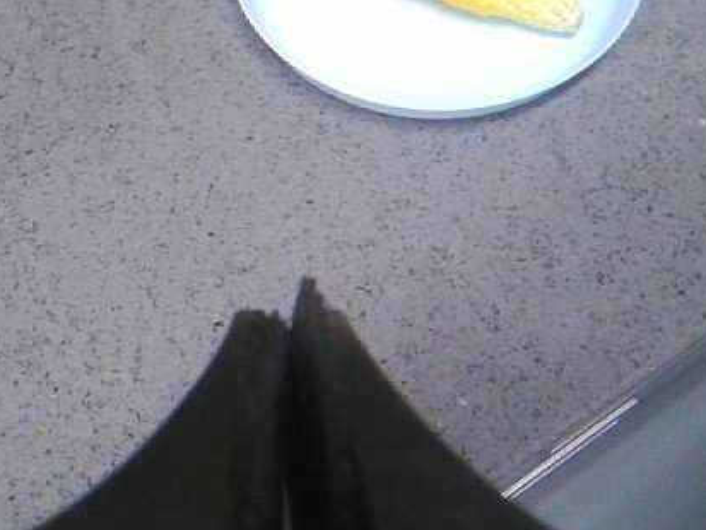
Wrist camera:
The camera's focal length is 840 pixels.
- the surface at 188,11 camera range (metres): 0.373
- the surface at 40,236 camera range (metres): 0.326
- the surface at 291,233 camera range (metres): 0.327
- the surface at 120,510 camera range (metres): 0.070
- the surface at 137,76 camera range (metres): 0.358
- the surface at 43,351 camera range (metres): 0.308
